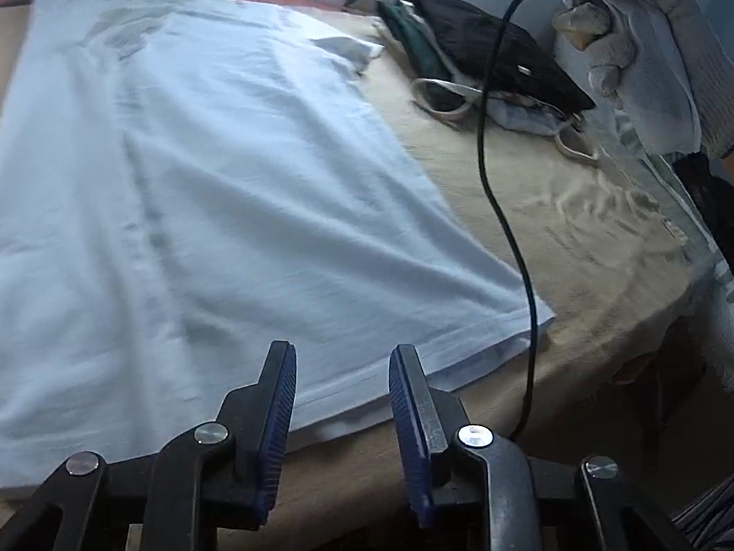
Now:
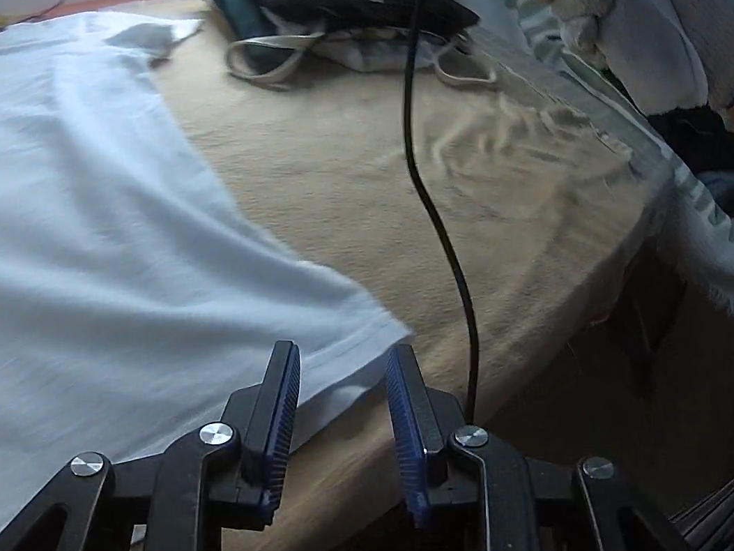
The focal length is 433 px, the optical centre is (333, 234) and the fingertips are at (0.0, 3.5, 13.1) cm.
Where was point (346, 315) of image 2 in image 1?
[518, 296]
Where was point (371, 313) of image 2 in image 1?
[533, 298]
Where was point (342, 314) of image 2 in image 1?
[516, 295]
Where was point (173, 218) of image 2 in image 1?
[414, 203]
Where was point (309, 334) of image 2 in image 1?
[502, 301]
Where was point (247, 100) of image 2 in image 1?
[431, 129]
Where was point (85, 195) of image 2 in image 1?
[340, 167]
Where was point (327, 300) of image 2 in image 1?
[507, 284]
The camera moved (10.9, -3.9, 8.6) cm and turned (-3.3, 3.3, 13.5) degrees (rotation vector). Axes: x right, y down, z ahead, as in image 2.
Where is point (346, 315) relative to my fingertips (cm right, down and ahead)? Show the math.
Same point in image 1: (518, 296)
Lens distortion: too large to triangulate
Depth by eye ~ 18.9 cm
Right of the camera = (x - centre x) * depth / focal length = (346 - 333) * 18.9 / 433 = 0.6 cm
Down from the camera = (y - centre y) * depth / focal length = (315 - 234) * 18.9 / 433 = 3.5 cm
Offset = (right, down, depth) - fingertips = (0.6, 3.5, 18.9) - (0.0, 3.5, 13.1) = (0.6, 0.0, 5.8) cm
Between the fingers? no
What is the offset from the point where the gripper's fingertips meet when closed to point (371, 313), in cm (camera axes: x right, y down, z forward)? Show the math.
Same point in image 1: (533, 298)
Lens distortion: too large to triangulate
Depth by eye ~ 19.1 cm
Right of the camera = (x - centre x) * depth / focal length = (371 - 333) * 19.1 / 433 = 1.7 cm
Down from the camera = (y - centre y) * depth / focal length = (313 - 234) * 19.1 / 433 = 3.5 cm
Offset = (right, down, depth) - fingertips = (1.7, 3.5, 19.1) - (0.0, 3.5, 13.1) = (1.7, 0.0, 6.0) cm
Between the fingers? no
